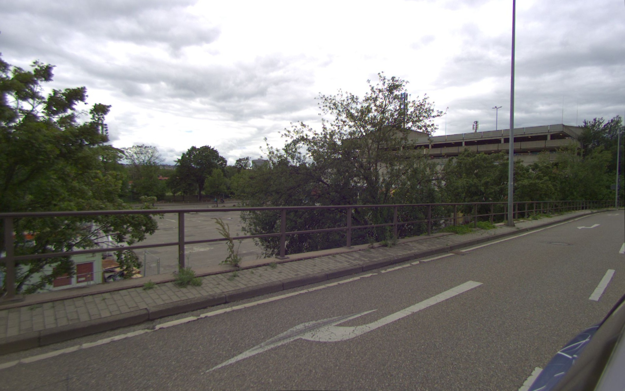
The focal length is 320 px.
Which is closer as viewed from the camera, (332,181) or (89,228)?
(89,228)

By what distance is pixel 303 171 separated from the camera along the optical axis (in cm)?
1057

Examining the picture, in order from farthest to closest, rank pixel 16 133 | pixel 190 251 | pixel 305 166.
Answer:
pixel 190 251
pixel 305 166
pixel 16 133

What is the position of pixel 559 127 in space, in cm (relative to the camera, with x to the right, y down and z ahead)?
(4749, -1163, 6104)

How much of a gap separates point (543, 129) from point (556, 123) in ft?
7.51

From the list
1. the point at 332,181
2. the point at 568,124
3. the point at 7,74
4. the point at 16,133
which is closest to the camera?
the point at 7,74

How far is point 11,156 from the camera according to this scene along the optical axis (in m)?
4.36

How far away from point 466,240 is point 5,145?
1087cm

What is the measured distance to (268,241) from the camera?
449 inches

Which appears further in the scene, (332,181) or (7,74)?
(332,181)

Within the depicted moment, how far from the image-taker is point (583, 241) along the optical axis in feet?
35.3

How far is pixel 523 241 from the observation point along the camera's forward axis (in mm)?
10672

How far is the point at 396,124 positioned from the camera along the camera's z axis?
10.6m

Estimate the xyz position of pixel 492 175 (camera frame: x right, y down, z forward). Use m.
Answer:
(14.99, -1.29, 26.39)

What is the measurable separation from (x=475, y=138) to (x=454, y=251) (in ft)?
252

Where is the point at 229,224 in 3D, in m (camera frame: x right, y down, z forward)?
(-1.33, 0.54, 5.47)

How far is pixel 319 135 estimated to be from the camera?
39.8ft

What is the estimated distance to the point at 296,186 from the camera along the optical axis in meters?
11.8

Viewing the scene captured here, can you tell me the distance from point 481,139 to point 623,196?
3066cm

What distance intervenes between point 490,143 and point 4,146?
76.5m

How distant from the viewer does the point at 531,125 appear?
64.3 metres

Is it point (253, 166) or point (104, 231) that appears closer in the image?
point (104, 231)

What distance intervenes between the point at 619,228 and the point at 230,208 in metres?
18.5
